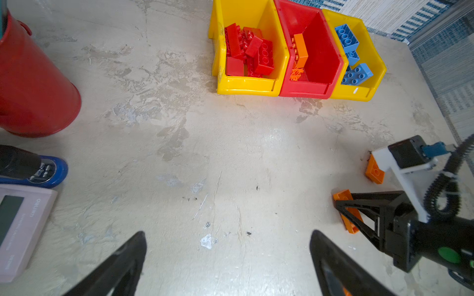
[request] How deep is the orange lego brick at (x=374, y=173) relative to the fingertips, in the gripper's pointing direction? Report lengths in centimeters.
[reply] 20.8 centimeters.
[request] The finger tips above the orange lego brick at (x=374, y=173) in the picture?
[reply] No.
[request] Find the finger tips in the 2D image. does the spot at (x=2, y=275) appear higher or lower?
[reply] Lower.
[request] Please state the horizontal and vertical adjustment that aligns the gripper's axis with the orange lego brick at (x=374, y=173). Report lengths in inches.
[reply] Right by 11.5 inches and down by 4.4 inches.
